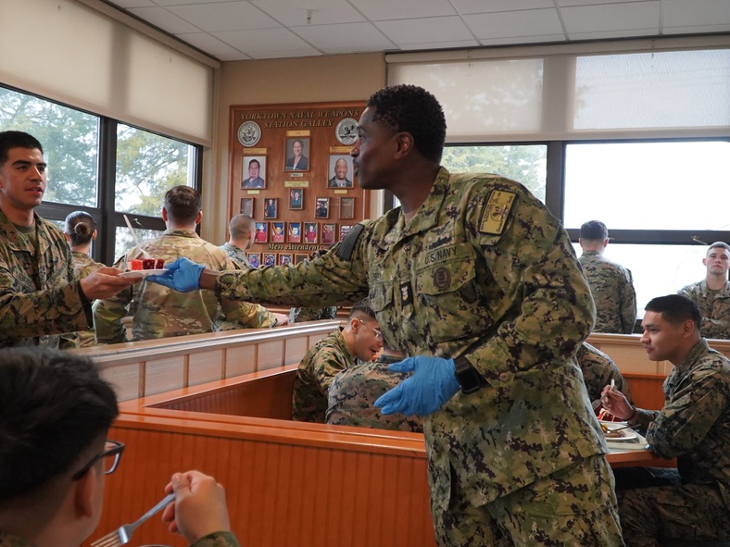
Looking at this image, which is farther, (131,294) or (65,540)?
(131,294)

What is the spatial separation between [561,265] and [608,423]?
1885mm

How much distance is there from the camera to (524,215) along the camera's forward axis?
1485 mm

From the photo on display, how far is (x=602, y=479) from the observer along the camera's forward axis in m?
1.53

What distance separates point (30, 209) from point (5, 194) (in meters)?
0.09

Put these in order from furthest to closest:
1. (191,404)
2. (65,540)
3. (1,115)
(1,115), (191,404), (65,540)

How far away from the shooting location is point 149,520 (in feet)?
7.29

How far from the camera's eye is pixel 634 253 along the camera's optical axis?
693 cm

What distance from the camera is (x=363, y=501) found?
2114mm

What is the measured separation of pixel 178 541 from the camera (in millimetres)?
2193

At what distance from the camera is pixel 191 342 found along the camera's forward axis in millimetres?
2997

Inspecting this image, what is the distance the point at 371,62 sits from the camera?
7.36 m

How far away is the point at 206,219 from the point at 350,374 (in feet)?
18.4

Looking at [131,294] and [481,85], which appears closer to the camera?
[131,294]

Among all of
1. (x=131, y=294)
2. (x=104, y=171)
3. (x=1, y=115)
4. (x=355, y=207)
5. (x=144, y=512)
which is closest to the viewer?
(x=144, y=512)

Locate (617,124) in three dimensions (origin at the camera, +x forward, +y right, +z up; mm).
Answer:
(6806, 2223, 1316)

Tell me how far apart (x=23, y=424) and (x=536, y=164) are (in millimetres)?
6799

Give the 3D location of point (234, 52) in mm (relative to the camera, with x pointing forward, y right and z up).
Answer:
(7455, -1281, 2177)

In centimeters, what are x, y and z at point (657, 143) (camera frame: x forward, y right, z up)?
(683, 258, 115)

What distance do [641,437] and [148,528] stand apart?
1865 mm

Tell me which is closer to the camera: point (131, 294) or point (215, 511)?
point (215, 511)

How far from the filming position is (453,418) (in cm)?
159

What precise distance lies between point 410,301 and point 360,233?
0.28 meters
